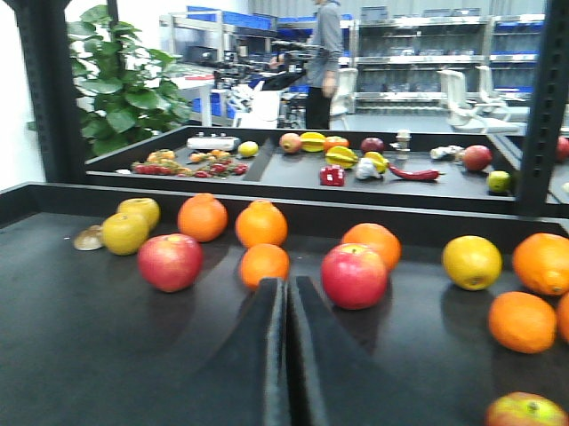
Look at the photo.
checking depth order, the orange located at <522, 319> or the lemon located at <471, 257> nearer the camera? orange
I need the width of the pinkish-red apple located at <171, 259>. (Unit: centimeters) 9.5
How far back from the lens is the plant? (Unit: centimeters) 235.5
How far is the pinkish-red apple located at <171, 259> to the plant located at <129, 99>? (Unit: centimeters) 190.9
